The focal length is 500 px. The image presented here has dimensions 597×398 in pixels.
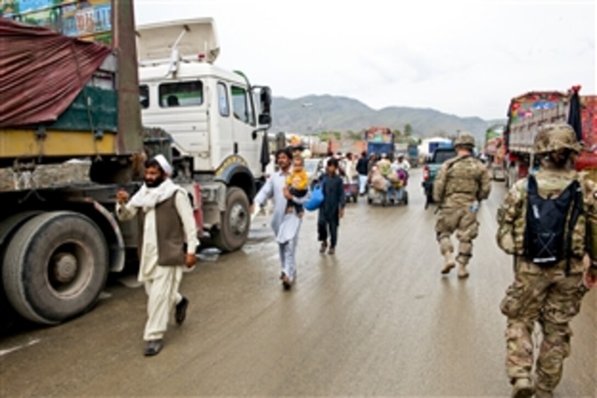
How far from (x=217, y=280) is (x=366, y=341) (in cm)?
261

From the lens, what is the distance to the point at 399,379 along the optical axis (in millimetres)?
3430

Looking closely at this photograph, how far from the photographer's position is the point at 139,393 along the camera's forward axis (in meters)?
3.27

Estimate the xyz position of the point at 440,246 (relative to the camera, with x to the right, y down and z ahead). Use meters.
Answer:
(1.81, 0.60, 6.41)

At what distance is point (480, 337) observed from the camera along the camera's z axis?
4.15 meters

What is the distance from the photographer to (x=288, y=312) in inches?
192

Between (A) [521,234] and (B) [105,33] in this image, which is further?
(B) [105,33]

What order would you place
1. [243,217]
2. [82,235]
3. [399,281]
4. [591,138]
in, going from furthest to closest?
[591,138]
[243,217]
[399,281]
[82,235]

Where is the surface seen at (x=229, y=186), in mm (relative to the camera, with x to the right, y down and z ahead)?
(-1146, -208, 8305)

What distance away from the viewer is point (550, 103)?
17.7 meters

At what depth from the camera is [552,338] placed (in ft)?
9.88

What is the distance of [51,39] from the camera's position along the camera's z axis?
4.47m

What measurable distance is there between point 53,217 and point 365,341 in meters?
2.97

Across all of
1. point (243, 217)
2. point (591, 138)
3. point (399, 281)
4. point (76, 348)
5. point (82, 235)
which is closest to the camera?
point (76, 348)

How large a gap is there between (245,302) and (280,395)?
2.07 metres

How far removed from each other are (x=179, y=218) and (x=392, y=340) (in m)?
2.01

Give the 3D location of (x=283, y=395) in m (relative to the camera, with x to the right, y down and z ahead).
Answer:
(-0.09, 1.26, 3.23)

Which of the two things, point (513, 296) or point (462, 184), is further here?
point (462, 184)

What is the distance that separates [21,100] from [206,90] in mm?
3597

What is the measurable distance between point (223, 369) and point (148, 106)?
211 inches

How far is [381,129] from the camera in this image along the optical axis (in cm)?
3778

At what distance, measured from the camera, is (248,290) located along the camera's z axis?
5.71 m

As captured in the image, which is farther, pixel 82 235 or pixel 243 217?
pixel 243 217
